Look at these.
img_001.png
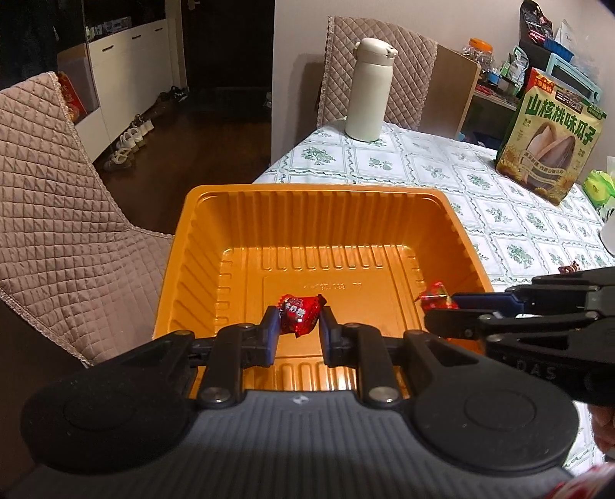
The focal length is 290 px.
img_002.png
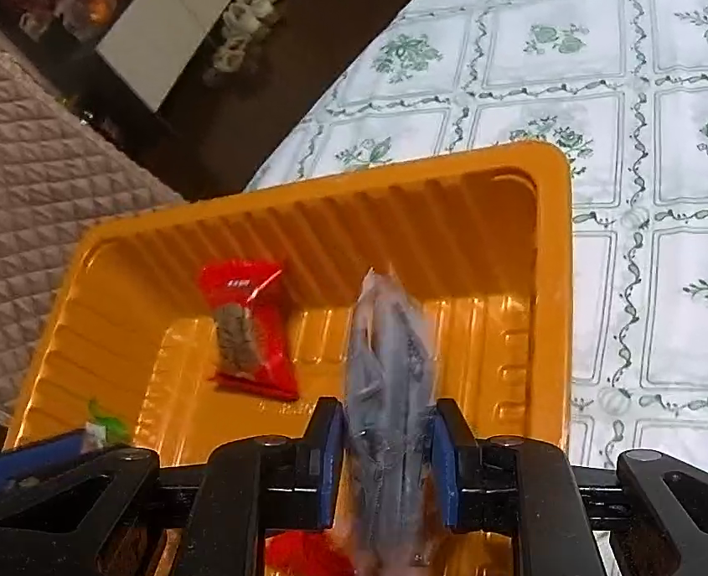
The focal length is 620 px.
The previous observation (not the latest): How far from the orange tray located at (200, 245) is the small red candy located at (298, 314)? About 0.140 metres
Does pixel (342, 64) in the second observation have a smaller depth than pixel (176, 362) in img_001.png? No
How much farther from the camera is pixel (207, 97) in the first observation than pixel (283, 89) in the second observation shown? 0.598 metres
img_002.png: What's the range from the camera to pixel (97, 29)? About 1.807 metres
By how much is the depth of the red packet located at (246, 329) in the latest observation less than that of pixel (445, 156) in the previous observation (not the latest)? 0.206 metres
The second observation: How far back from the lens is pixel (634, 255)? About 0.250 metres
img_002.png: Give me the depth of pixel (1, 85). About 0.683 metres
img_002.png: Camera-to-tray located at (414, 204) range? About 0.245 metres
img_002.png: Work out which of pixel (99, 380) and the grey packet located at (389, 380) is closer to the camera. The grey packet located at (389, 380)
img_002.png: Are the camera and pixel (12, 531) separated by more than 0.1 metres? No
